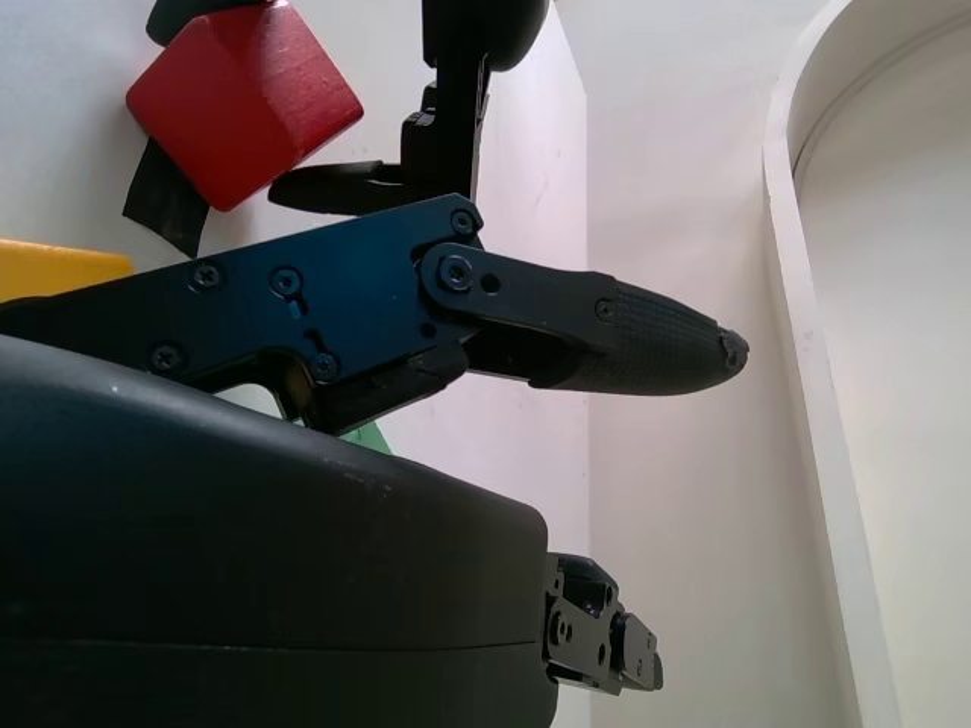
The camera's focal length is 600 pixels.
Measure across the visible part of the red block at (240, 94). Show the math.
Real span ≈ 6.3 cm
Opposite edges: (165, 149), (317, 40)
Span in pixels = √((317 − 165)² + (149 − 40)²) = 187 px
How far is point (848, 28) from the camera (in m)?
0.777
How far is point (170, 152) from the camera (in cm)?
20.3
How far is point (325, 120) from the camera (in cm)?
20.5
